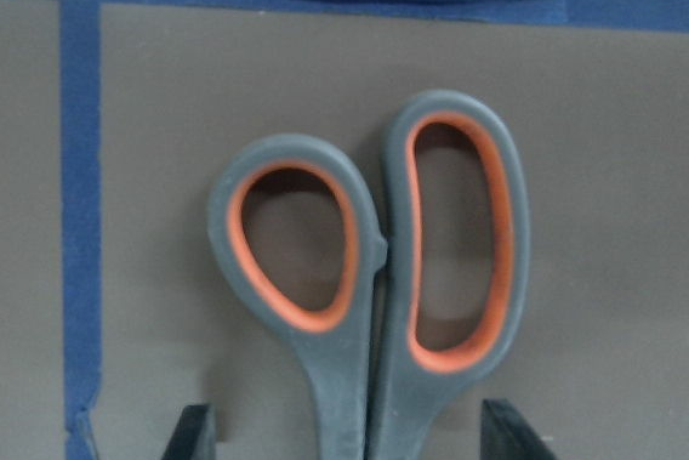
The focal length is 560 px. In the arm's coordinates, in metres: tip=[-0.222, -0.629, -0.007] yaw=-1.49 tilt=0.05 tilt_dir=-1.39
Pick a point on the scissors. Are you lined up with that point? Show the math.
Scissors: pixel (366, 342)
Spot straight below the gripper: (345, 427)
Error right in the image ≈ 0.003 m
Error up in the image ≈ 0.030 m
Image right, in the arm's axes = (cos(yaw), sin(yaw)) = (cos(-1.49), sin(-1.49)) = (0.081, -0.997)
Image up, in the arm's axes = (-sin(yaw), cos(yaw)) = (0.997, 0.081)
Move = error right * image right + error up * image up = 0.003 * (0.081, -0.997) + 0.030 * (0.997, 0.081) = (0.030, -0.001) m
Target = tip + move = (-0.222, -0.629) + (0.030, -0.001) = (-0.192, -0.630) m
Distance to move = sqrt(0.030^2 + (-0.001)^2) = 0.030 m
Lined up (within 0.02 m)? 0.030 >= 0.02, so no
